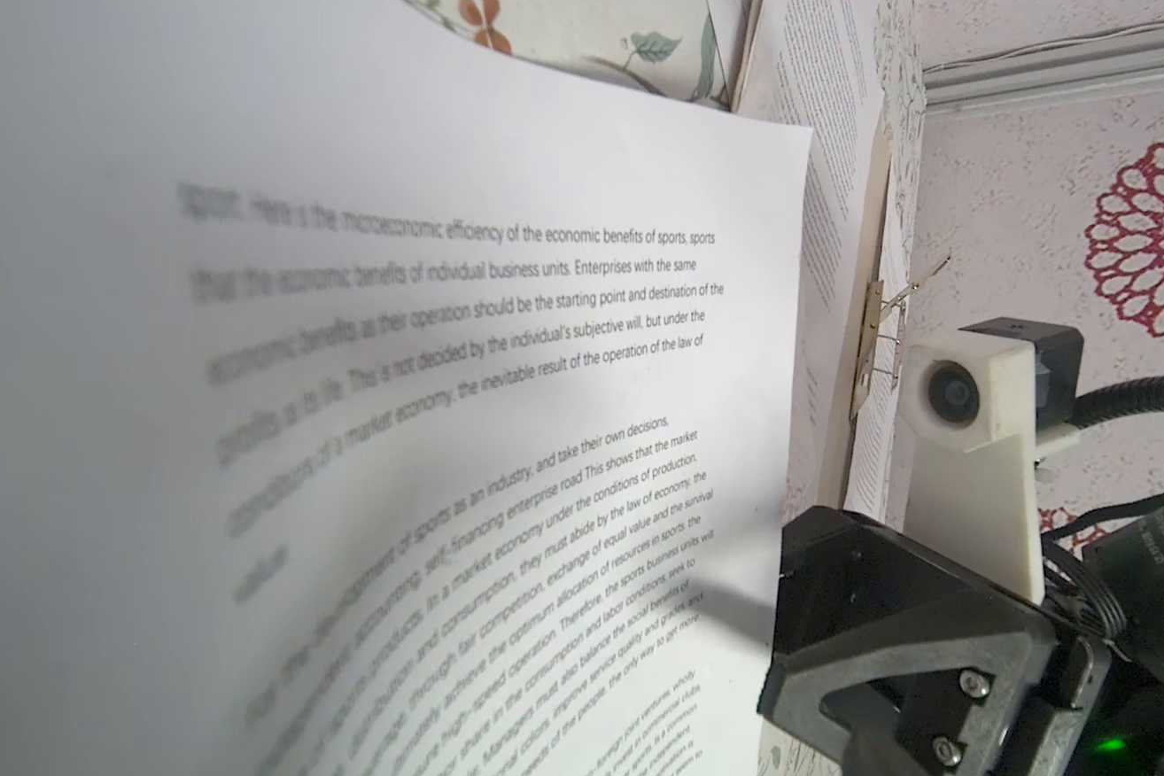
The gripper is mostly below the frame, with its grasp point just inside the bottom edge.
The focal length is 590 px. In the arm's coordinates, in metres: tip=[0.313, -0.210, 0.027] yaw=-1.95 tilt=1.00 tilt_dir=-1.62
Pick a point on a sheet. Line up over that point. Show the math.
Sheet: at (309, 322)
Going straight down, the gripper lands at: (454, 687)
Error right in the picture ≈ -0.022 m
Error up in the picture ≈ 0.066 m
Picture right, in the arm's axes = (cos(yaw), sin(yaw)) = (cos(-1.95), sin(-1.95)) = (-0.370, -0.929)
Picture up, in the arm's axes = (-sin(yaw), cos(yaw)) = (0.929, -0.370)
Move = error right × picture right + error up × picture up = -0.022 × (-0.370, -0.929) + 0.066 × (0.929, -0.370) = (0.069, -0.004) m
Goal = tip + move = (0.313, -0.210) + (0.069, -0.004) = (0.382, -0.214) m
Length of the move = √(0.069² + (-0.004)²) = 0.069 m
Lined up to begin with (within 0.02 m)? 0.069 ≥ 0.02, so no
